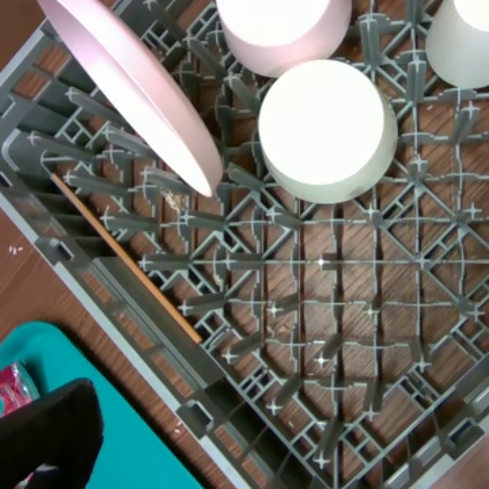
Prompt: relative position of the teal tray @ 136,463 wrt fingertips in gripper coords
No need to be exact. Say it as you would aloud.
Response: Left eighteen centimetres, down thirty-three centimetres, forward twenty-five centimetres

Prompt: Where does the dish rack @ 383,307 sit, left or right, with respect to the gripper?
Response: Right

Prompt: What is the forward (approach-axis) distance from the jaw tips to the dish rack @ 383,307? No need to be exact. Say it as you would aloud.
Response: Twenty-eight centimetres

